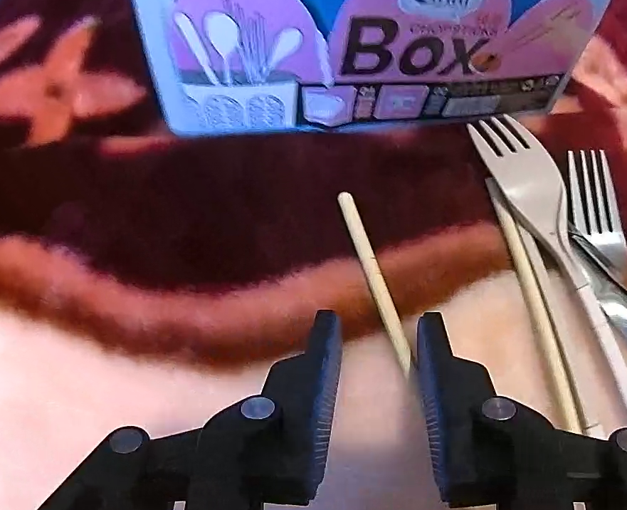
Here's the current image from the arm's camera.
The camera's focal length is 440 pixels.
The estimated depth of the lone chopstick at column 375, row 286 from the camera is 135 mm.
The image puts the point at column 538, row 362 at a depth of 125 mm.
The range from the camera to the point at column 229, row 172 is 158 mm.
The distance of the lone chopstick at column 375, row 286 from the blanket at column 37, row 407 is about 121 mm.
